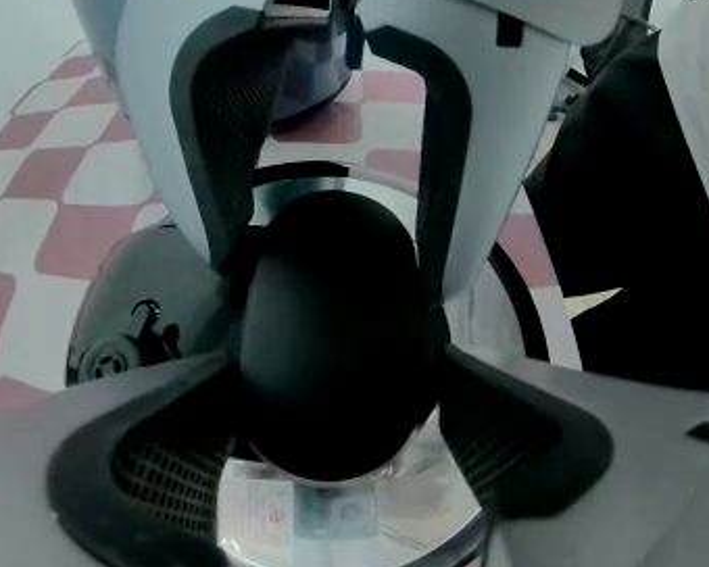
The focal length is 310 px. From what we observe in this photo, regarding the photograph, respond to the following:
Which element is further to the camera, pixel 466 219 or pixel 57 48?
pixel 57 48

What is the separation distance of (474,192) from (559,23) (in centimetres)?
5.5

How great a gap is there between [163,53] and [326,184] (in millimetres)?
121

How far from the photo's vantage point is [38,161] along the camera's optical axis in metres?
0.205

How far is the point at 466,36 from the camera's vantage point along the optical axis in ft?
0.201

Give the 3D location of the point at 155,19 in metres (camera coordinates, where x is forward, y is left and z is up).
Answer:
(0.059, 0.059, 0.074)

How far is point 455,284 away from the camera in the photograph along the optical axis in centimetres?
11.9

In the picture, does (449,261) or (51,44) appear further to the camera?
(51,44)

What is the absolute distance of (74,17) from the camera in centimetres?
27.6

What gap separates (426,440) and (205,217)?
159 mm

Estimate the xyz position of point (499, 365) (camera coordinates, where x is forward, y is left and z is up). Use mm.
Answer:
(79, -36, -22)

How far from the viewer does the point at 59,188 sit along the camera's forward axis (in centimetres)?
19.9

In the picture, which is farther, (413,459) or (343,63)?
(343,63)

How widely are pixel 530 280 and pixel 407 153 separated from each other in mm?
140

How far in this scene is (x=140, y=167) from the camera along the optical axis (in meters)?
0.218

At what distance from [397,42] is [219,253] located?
9.7cm

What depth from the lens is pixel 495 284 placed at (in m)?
0.172

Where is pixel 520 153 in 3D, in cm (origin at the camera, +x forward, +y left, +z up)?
(8.4, -5.1, 3.7)

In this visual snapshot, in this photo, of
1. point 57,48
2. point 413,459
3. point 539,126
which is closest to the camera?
point 539,126

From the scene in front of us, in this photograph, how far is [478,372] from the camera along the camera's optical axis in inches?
3.16

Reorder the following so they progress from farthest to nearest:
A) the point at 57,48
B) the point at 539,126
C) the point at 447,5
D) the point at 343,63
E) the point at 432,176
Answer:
the point at 57,48
the point at 343,63
the point at 432,176
the point at 539,126
the point at 447,5

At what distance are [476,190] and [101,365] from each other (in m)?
0.135

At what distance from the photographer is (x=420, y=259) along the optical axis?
0.108 meters
